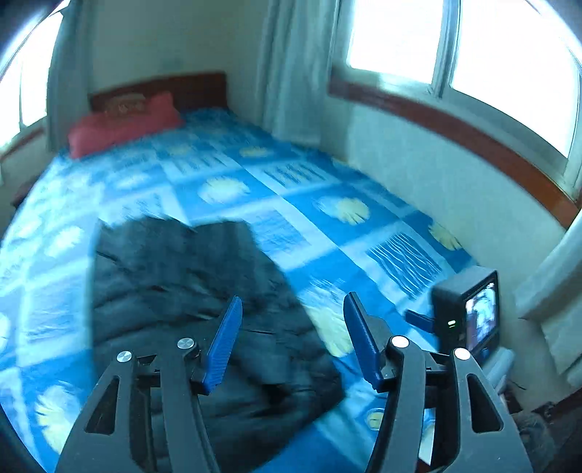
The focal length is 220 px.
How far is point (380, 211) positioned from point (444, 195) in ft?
0.71

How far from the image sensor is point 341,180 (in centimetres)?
70.7

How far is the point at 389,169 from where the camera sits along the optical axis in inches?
26.70

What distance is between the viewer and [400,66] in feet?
1.74

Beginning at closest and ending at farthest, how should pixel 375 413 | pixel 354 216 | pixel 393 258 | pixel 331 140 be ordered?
1. pixel 375 413
2. pixel 393 258
3. pixel 354 216
4. pixel 331 140

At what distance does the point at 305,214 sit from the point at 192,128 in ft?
3.45

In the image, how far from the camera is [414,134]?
0.55m

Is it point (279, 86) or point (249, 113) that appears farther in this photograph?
point (249, 113)

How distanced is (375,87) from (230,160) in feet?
1.95

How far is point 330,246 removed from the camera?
461mm

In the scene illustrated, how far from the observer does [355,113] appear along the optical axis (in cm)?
69.9

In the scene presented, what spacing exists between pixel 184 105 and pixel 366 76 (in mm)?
1409

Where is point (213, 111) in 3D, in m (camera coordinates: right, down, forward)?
(-0.624, -1.042, 1.439)

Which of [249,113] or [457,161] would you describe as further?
[249,113]

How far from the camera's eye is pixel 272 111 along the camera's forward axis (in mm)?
843

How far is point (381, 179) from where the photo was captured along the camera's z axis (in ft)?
2.36

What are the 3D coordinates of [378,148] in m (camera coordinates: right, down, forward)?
(0.295, -0.332, 0.680)
